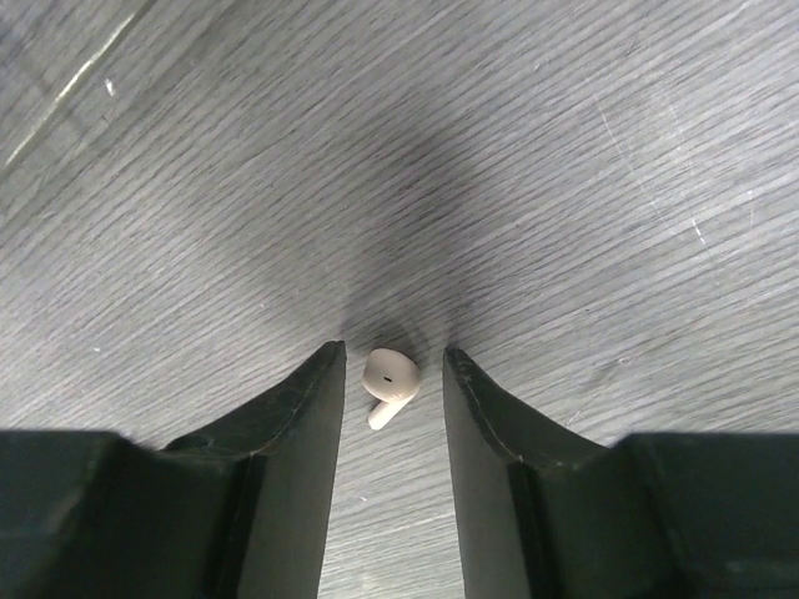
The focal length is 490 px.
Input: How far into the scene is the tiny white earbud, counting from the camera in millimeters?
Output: Approximately 147 millimeters.
